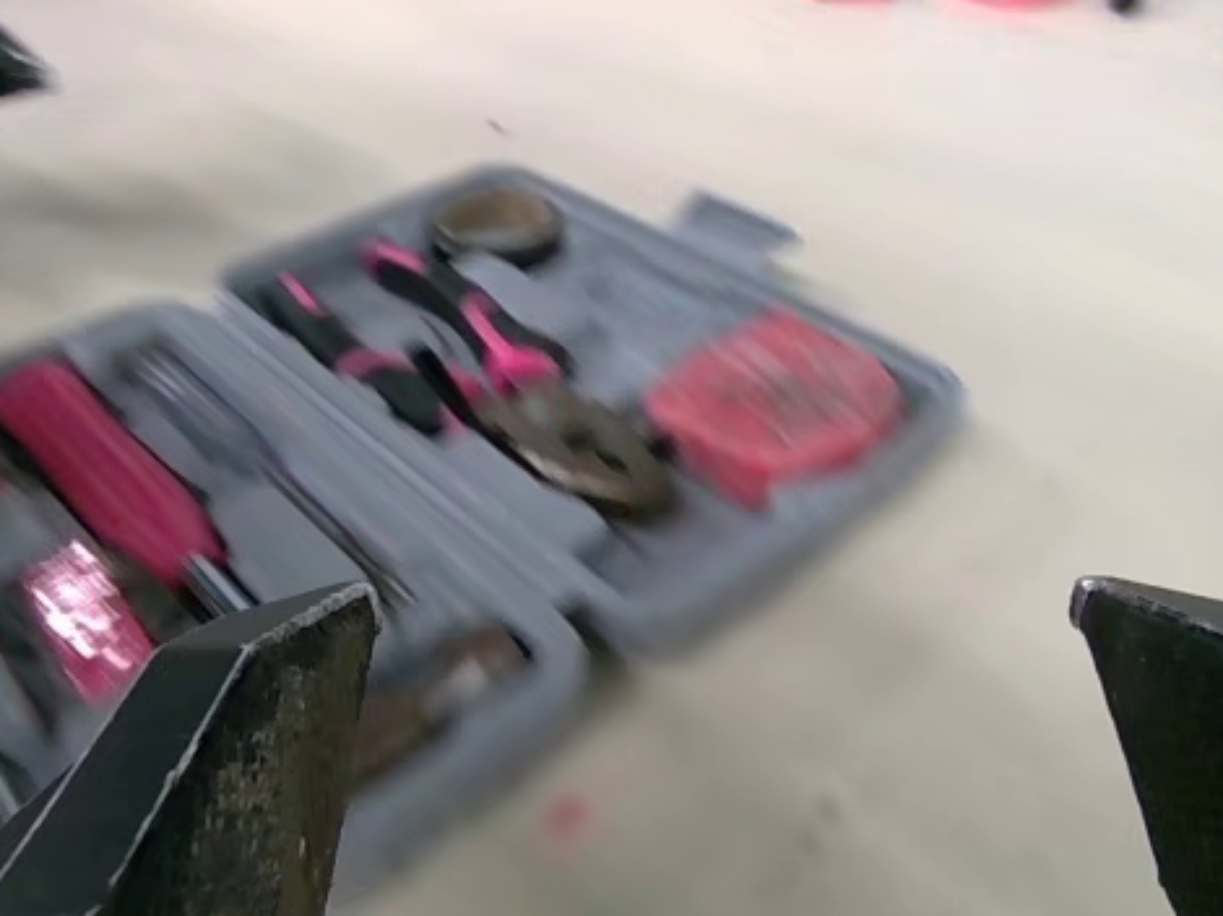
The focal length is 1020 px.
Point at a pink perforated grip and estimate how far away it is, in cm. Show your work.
Position in the image: (120, 490)
Opposite edges: (71, 505), (138, 444)
Size in pixels = sqrt((138 - 71)**2 + (505 - 444)**2) = 91 px
Real size ~ 2.1 cm
Distance = focal length * real size / size in pixels = 1020 * 2.1 / 91 = 23.5 cm
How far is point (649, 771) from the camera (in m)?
0.200
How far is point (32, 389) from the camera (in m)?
0.267
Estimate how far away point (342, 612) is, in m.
0.092
